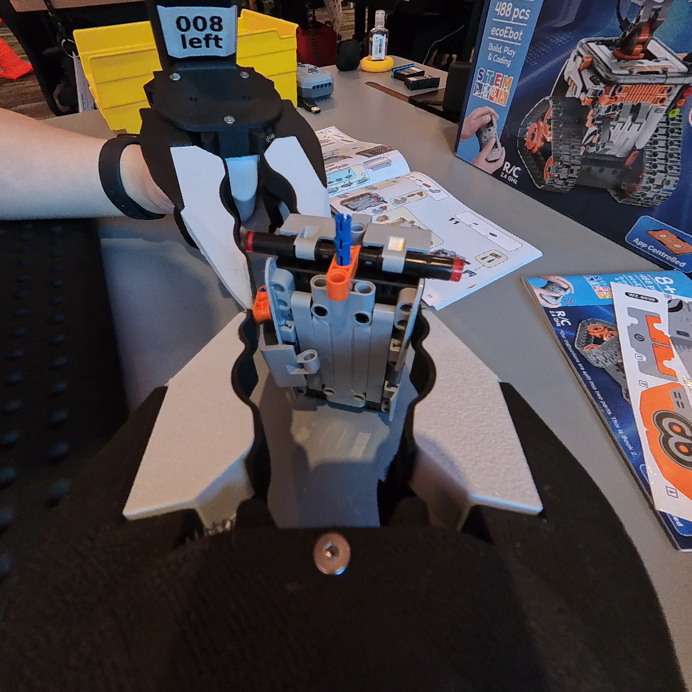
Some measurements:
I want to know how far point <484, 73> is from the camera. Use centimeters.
32.0

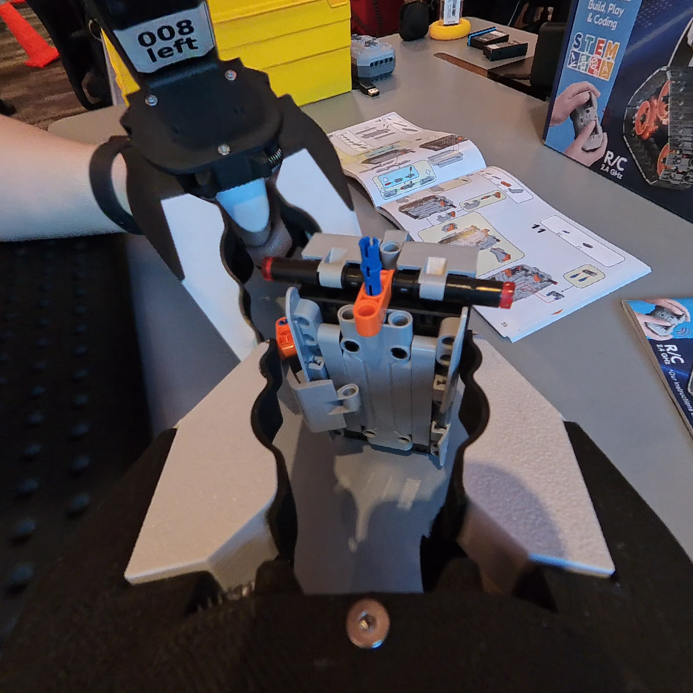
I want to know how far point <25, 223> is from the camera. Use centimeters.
32.2

